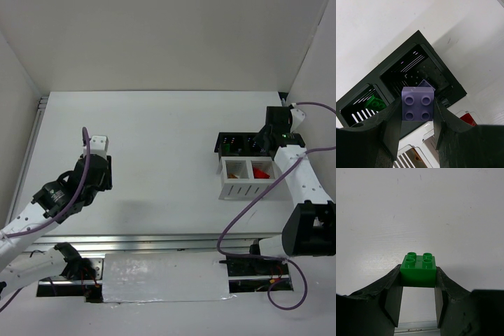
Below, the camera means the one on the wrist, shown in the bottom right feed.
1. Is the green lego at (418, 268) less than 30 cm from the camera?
Yes.
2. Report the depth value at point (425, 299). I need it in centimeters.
34.1 cm.
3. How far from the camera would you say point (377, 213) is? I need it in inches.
14.7 in.
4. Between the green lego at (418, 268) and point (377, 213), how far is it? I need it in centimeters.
30.1 cm.
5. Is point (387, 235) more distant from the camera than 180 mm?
Yes.
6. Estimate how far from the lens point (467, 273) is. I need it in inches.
13.5 in.
